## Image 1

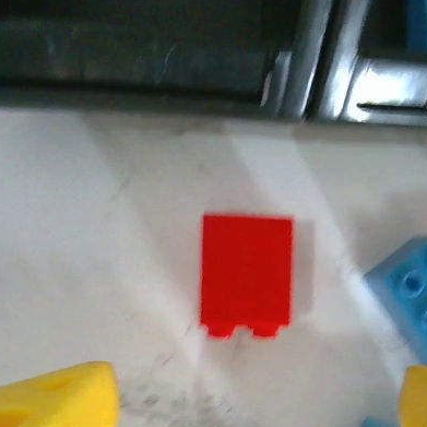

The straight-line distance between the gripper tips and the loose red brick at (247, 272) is 5.6 centimetres.
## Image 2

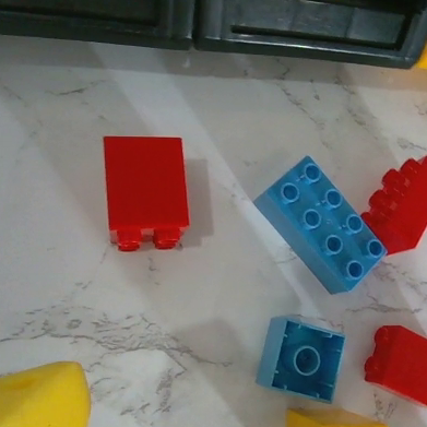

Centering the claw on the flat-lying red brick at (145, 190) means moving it 4.6 centimetres to the left and 1.0 centimetres up.
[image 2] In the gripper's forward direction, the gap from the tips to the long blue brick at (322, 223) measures 12.0 centimetres.
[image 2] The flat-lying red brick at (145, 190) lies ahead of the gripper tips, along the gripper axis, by 9.2 centimetres.
